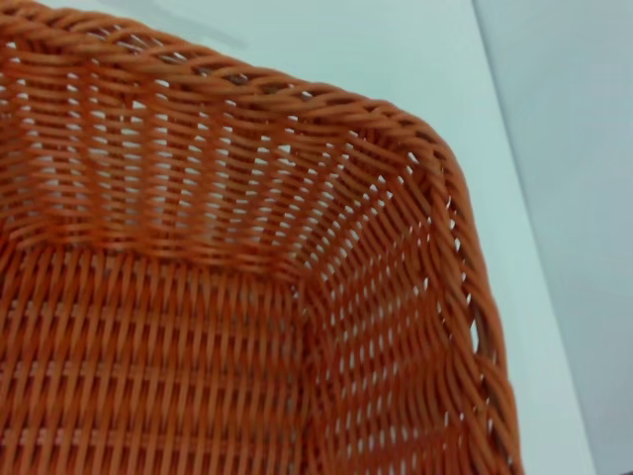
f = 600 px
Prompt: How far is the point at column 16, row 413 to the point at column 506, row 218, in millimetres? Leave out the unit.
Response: 281

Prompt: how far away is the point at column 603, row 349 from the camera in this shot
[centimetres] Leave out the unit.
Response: 30.4

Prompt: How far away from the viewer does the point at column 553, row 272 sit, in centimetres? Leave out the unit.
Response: 34.8

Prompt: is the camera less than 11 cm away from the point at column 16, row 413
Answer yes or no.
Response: No.

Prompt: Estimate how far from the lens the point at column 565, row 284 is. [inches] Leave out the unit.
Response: 13.3

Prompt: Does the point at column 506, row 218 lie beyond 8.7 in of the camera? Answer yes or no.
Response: Yes.

